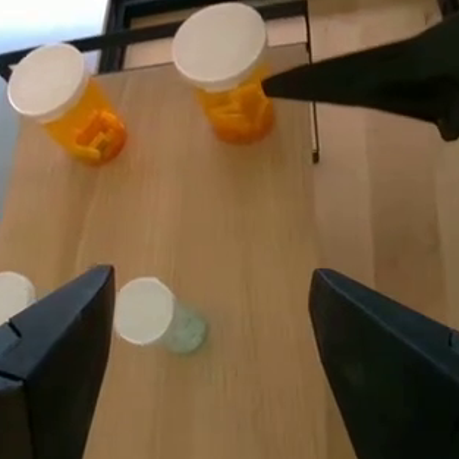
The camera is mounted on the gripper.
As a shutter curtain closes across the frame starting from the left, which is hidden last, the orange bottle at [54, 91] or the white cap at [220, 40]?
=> the white cap
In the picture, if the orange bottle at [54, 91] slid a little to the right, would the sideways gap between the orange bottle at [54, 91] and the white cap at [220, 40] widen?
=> no
